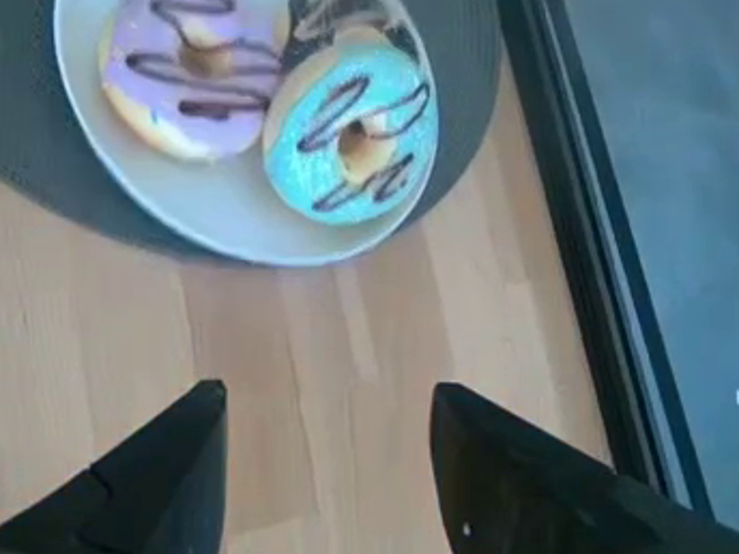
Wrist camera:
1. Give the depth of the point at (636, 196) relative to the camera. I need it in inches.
The point at (636, 196) appears at a camera distance of 81.0in.
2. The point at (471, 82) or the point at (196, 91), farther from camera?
Comparing how far the point at (471, 82) and the point at (196, 91) are from the camera, the farther is the point at (471, 82).
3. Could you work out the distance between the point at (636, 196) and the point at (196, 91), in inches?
The straight-line distance between the point at (636, 196) and the point at (196, 91) is 76.5in.
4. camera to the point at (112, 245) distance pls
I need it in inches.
Measured from the camera, the point at (112, 245) is 11.4in away.
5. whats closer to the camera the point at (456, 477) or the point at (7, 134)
In the depth comparison of the point at (456, 477) and the point at (7, 134), the closer one is the point at (456, 477).
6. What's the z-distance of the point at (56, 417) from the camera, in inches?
The z-distance from the camera to the point at (56, 417) is 10.2in.
